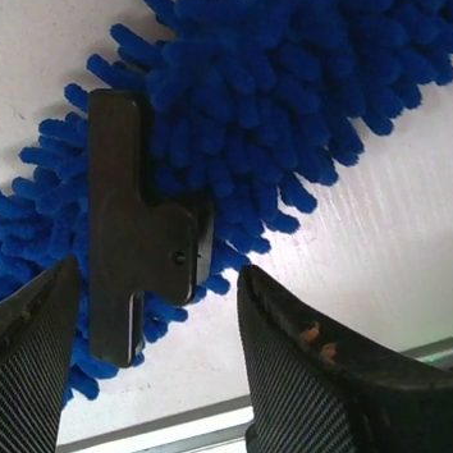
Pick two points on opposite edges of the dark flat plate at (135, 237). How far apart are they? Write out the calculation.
True size ≈ 4.5 cm
Edges: (88, 229), (213, 229)
Size in pixels = 213 − 88 = 125 px
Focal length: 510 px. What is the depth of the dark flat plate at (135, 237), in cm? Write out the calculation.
Depth = focal length × true size ÷ size in pixels = 510 × 4.5 ÷ 125 = 18.4 cm
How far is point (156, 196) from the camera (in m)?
0.171
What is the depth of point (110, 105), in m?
0.166
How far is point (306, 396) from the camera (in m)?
0.080
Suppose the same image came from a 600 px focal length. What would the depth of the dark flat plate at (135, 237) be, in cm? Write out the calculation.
Depth = focal length × true size ÷ size in pixels = 600 × 4.5 ÷ 125 = 21.6 cm
